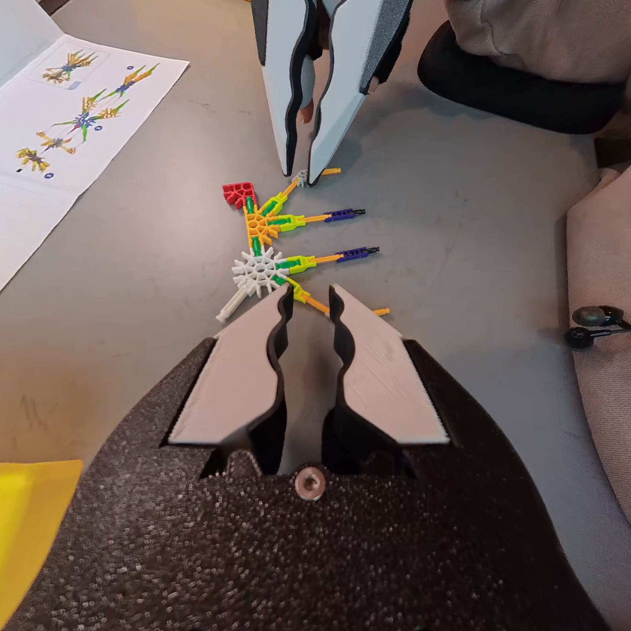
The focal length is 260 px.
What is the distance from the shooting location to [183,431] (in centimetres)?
6.5

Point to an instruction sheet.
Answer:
[68, 129]

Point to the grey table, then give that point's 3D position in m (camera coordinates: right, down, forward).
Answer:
(136, 307), at (-0.118, -0.005, 0.174)

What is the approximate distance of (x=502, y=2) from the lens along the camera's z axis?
0.657 feet

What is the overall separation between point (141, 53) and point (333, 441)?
41.4cm

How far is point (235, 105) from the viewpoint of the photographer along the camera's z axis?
250mm

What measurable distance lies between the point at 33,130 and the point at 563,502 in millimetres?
466

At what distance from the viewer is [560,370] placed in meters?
0.163

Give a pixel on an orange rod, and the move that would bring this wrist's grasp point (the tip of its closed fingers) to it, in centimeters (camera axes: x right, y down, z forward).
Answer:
(315, 305), offset (0.0, 0.8, 2.0)

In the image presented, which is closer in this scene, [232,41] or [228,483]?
[228,483]

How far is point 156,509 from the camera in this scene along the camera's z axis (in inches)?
1.89

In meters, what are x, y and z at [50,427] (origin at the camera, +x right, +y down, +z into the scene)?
(-0.148, 0.062, 0.147)

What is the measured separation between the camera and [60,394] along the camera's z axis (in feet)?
0.505

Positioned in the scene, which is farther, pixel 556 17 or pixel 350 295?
pixel 556 17

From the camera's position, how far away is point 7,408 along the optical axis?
0.150m

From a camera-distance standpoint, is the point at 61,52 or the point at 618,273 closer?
the point at 618,273

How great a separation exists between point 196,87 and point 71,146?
0.411ft

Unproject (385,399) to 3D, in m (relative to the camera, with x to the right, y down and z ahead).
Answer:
(0.020, 0.023, 0.074)

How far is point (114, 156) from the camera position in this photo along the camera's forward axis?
0.223 meters

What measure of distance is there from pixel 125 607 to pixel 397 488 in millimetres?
46
